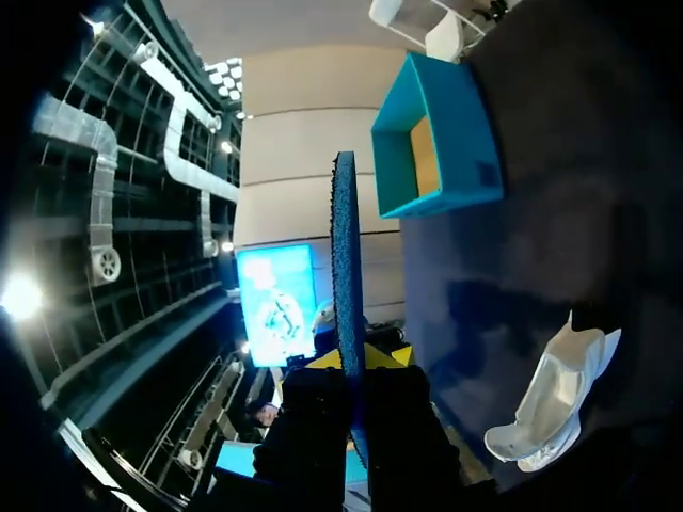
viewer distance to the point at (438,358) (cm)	64.3
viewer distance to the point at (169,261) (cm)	345.3
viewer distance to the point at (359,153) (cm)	211.0
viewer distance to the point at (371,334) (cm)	25.7
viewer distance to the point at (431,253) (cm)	64.6
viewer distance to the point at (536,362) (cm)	26.0
